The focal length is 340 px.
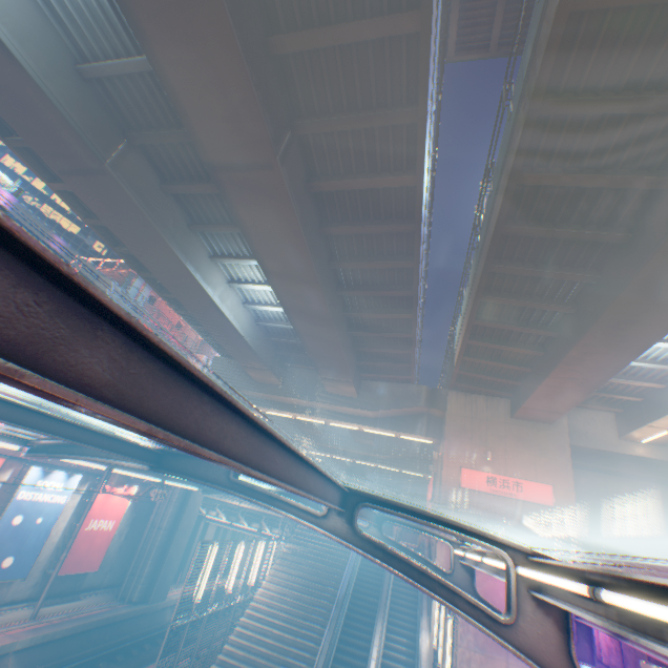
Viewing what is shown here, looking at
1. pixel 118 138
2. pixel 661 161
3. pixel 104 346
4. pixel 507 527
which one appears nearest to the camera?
pixel 104 346

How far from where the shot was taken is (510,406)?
1944cm

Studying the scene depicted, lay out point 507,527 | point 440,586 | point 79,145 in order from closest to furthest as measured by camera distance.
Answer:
1. point 440,586
2. point 79,145
3. point 507,527

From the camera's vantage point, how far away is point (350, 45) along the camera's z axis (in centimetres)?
742

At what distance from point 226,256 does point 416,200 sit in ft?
27.7

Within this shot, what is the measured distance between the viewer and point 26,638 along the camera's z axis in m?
13.1

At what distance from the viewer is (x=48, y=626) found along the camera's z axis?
46.8ft

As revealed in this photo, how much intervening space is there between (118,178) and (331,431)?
1184 inches

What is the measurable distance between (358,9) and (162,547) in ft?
86.6

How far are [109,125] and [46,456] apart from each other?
29.6 feet

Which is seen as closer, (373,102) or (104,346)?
(104,346)

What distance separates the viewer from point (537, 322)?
13956 millimetres

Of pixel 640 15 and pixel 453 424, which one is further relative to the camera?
pixel 453 424

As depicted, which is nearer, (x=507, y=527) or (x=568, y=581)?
(x=568, y=581)

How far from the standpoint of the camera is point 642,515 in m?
18.4

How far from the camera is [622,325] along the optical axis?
10581mm

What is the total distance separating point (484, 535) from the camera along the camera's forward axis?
4846 mm

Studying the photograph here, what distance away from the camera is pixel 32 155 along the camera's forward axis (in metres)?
12.5

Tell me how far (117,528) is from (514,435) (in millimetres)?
23229

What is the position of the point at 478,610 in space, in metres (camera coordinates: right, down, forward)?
(1.94, 3.71, 4.50)

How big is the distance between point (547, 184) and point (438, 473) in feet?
56.8

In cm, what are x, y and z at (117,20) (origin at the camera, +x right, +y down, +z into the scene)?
(-500, -722, 776)

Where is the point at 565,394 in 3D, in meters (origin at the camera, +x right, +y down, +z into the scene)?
(10.63, 2.78, 15.42)
